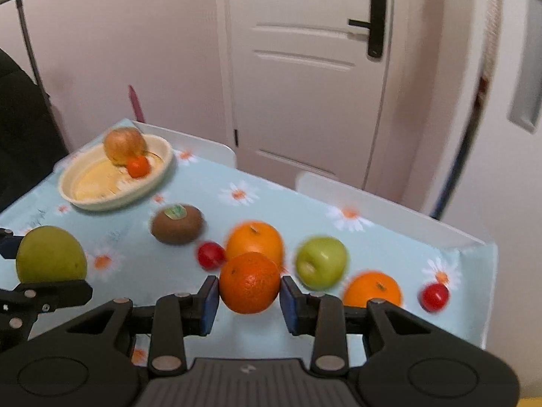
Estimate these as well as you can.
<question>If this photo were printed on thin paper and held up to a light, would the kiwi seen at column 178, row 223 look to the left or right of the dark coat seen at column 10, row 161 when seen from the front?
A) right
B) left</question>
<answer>A)</answer>
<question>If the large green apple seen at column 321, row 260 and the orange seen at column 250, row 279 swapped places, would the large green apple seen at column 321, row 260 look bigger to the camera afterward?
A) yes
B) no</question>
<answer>A)</answer>
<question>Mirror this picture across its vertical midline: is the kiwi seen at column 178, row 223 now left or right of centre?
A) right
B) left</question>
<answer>A)</answer>
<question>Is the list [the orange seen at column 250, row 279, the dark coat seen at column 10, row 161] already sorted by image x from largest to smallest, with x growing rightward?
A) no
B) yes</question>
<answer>B)</answer>
